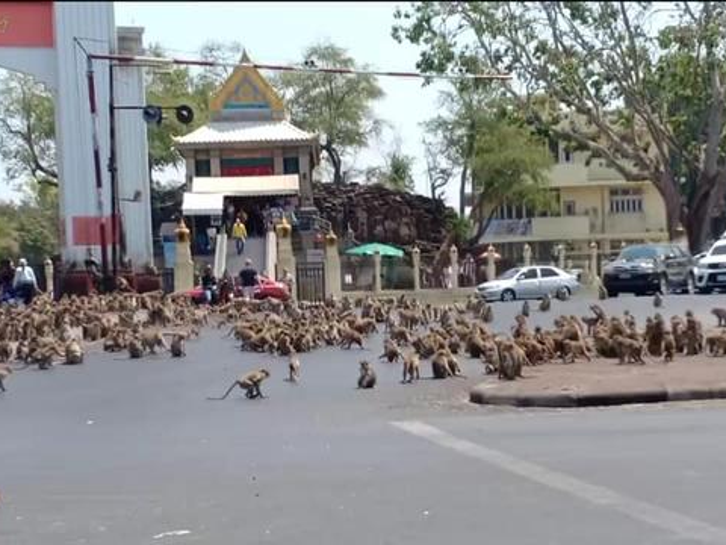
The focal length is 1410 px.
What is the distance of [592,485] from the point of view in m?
10.9

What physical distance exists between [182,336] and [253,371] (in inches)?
247

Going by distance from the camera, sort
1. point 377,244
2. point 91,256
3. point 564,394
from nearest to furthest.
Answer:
point 564,394 < point 91,256 < point 377,244

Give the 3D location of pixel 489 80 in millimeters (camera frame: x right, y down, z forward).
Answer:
(4465, -6765, 49794)

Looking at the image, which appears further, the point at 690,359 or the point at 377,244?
the point at 377,244

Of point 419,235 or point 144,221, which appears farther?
point 419,235

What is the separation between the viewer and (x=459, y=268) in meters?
57.1

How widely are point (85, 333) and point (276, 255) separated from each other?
19.5 m

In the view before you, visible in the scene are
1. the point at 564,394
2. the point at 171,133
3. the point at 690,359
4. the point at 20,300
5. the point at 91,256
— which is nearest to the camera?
the point at 564,394

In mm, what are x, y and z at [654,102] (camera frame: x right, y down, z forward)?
(11423, -6676, 55181)

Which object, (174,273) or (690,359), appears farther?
(174,273)

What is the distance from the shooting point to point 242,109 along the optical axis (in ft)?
201

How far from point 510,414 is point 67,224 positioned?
33800 millimetres

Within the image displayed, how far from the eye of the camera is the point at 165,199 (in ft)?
234

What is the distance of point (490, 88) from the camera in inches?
2393

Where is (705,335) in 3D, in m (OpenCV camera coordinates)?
(5.33, 0.98, 21.86)

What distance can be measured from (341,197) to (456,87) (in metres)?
7.08

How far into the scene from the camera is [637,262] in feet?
136

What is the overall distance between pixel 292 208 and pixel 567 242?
2498cm

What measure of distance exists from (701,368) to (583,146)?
121 ft

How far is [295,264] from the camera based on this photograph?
159 ft

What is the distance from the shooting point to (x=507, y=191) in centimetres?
7404

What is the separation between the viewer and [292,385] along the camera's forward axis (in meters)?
20.0
